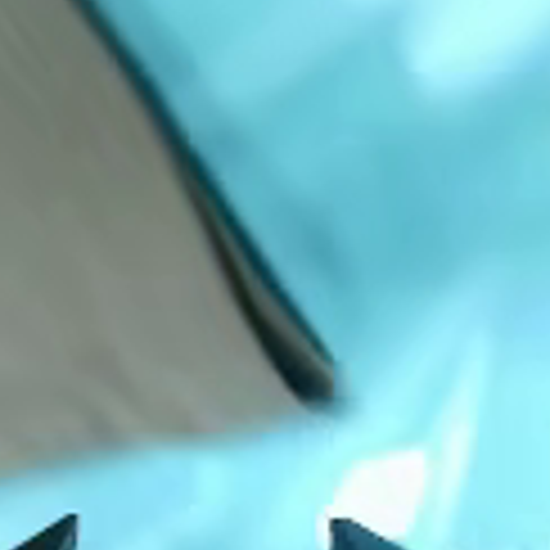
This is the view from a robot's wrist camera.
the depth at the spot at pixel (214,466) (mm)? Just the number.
268
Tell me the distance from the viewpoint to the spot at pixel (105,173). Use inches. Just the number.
8.9
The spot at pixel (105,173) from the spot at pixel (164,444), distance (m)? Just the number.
0.083
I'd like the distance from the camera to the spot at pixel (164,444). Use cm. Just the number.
27.4
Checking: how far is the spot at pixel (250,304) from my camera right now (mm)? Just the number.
226
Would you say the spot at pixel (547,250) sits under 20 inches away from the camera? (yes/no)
yes
